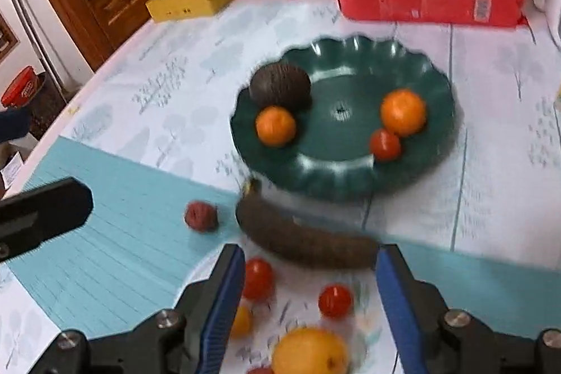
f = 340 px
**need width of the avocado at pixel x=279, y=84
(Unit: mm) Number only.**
66

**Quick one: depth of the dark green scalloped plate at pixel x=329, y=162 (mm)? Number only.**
338

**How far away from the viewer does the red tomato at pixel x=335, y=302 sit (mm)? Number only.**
240

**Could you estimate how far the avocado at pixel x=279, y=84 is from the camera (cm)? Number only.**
35.0

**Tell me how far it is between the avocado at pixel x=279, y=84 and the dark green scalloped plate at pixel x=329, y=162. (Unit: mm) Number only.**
97

